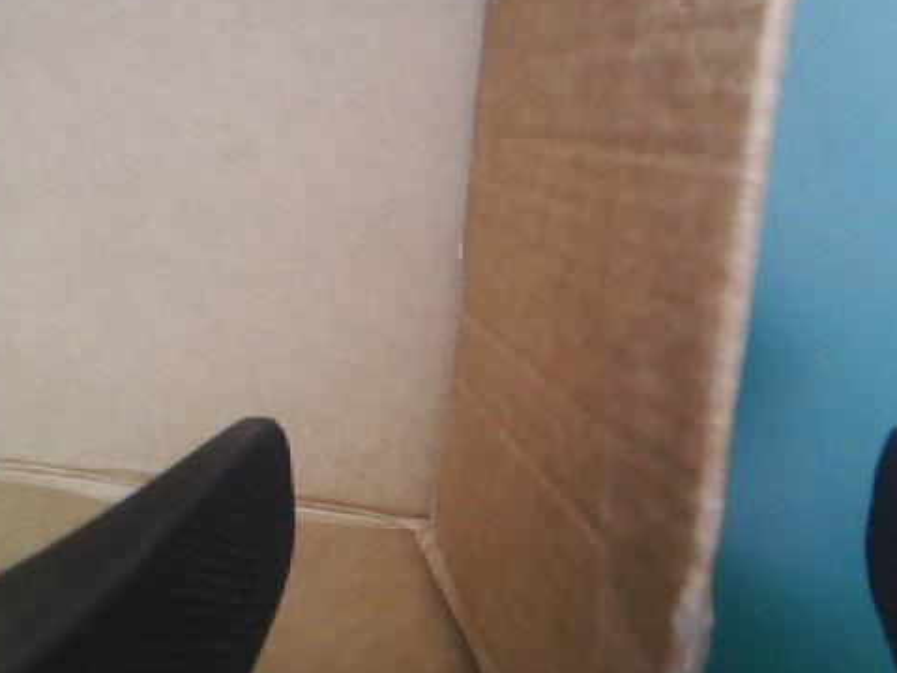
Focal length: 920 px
Q1. Looking at the image, how far left or right of the fingertips is the box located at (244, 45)?
A1. Left 7 cm.

Q2. Would you say the end effector should go up or down, in its camera view, to point directly at the box?
A2. Up.

Q3. From where this photo was taken, how far away is the box?
A3. 20 cm.

